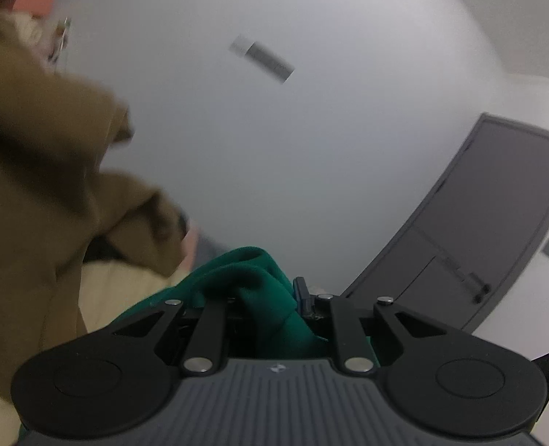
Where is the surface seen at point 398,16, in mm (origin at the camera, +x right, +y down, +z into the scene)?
(731, -1236, 1164)

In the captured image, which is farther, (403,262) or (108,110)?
(403,262)

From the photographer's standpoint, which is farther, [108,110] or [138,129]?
[138,129]

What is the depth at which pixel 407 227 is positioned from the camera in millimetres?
1820

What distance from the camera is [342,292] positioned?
201.2 cm

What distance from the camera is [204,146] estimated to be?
4.556 feet

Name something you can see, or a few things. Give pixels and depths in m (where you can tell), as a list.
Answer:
- dark green garment (251,279): 0.105 m
- grey door (499,217): 1.199 m
- brown garment (43,196)

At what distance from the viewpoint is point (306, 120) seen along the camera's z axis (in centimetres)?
141.4

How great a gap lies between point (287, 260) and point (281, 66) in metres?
1.187

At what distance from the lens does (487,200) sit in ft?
4.302

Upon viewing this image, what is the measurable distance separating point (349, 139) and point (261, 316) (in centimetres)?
155.6

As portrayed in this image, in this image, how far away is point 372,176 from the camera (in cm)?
163.6

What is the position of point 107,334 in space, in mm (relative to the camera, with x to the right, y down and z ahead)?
(-50, 33, 66)

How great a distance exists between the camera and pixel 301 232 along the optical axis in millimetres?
1718

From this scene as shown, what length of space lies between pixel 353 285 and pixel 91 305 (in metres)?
1.910

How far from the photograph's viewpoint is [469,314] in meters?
1.124

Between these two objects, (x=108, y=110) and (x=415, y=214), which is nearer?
(x=108, y=110)

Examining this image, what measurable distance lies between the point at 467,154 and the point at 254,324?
2102 mm
